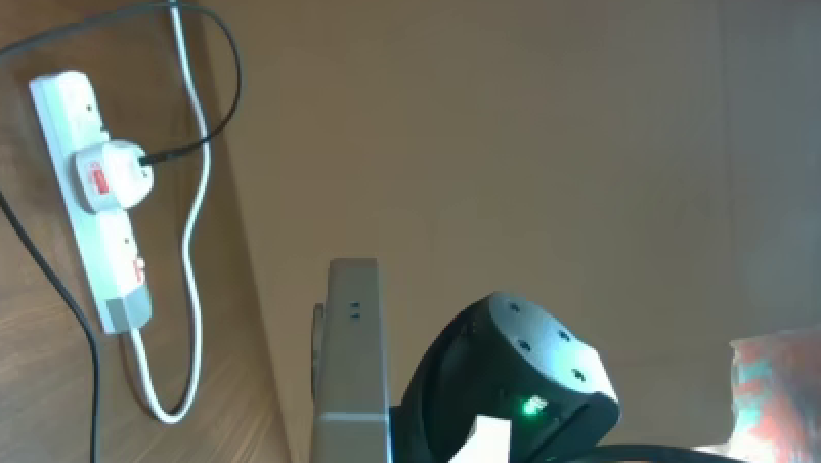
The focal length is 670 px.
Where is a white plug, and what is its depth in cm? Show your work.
Location: (115, 179)
Edges: (105, 141), (126, 210)
Span in pixels = √((126 − 105)² + (210 − 141)²) = 72 px
Real span ≈ 5.1 cm
Depth = focal length × real span / span in pixels = 670 × 5.1 / 72 = 47.5 cm
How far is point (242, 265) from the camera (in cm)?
90.6
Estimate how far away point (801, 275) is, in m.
0.859
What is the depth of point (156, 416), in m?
0.611
